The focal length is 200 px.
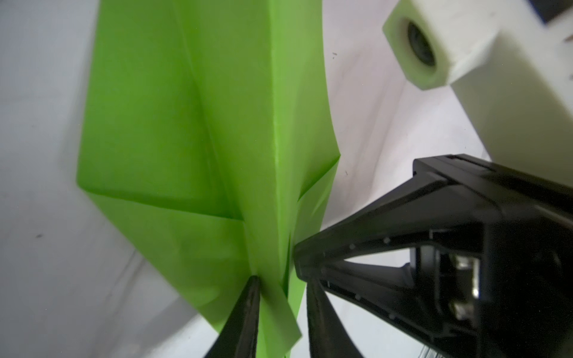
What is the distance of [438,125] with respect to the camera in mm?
218

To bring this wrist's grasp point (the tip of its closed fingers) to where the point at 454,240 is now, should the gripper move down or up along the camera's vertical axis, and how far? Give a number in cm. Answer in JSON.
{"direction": "up", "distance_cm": 2.9}

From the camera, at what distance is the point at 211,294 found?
9.6 cm

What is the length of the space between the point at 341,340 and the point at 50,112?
11.4 cm

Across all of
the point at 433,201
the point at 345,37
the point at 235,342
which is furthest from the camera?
the point at 345,37

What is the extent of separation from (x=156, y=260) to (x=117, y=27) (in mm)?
85

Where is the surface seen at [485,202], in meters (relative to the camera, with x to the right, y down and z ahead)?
(0.069, 0.009, 0.068)

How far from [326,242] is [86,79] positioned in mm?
111

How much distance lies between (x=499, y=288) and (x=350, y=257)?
48 mm

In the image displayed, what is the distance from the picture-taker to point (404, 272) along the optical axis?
0.363 feet

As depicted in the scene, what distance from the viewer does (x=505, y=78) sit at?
61mm

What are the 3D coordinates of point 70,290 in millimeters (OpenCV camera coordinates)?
(-76, 39, 72)

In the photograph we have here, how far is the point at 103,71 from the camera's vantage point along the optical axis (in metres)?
0.071

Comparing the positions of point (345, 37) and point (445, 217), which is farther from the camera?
point (345, 37)

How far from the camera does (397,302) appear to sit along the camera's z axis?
0.095 m

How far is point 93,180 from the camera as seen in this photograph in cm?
7.2

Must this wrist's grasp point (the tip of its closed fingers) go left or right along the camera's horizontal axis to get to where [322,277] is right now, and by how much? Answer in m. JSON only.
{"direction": "right", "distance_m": 0.020}

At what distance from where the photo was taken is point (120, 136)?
0.075 meters

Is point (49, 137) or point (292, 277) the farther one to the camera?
point (292, 277)

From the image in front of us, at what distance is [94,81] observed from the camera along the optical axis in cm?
7.0

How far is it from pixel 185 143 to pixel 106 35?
42 millimetres

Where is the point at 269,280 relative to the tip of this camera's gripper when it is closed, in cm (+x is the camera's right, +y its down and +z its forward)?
(-0.6, -0.3, 0.2)

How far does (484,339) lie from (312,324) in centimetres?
6.3

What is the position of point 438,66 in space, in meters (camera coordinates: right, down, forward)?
(0.049, -0.032, 0.063)

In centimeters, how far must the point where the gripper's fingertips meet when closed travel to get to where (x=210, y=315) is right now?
3.7

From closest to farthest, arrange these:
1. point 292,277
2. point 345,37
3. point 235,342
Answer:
point 235,342
point 292,277
point 345,37

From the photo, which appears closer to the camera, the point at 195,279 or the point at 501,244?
the point at 501,244
